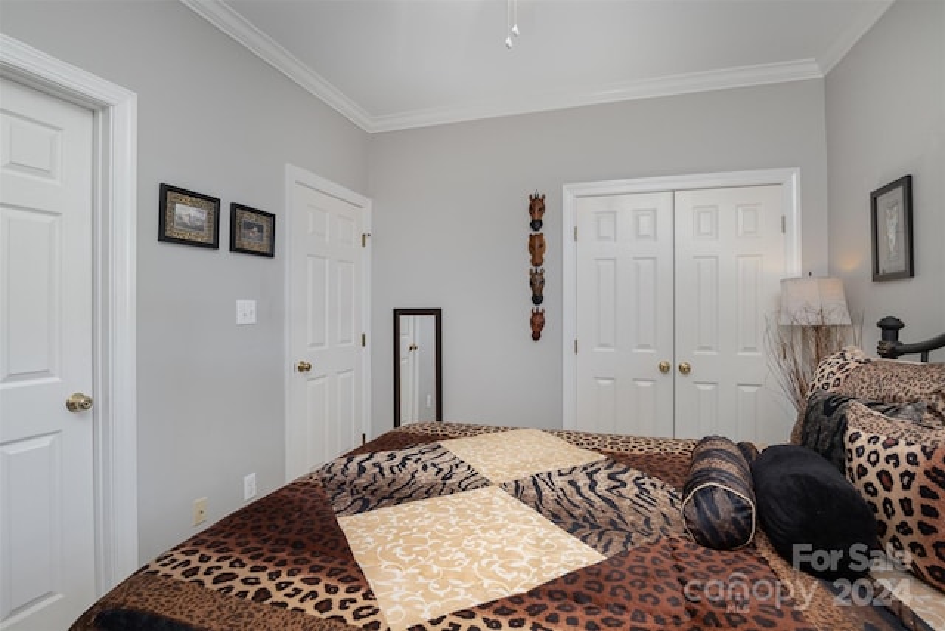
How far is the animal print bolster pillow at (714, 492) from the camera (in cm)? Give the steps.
Edges: (717, 436), (717, 549)
Physical size ≈ 24.8 cm
Apparent size = 549 − 436 = 113 px
Focal length ≈ 460 px
Depth = focal length × physical size / apparent size = 460 × 24.8 / 113 = 101.0 cm
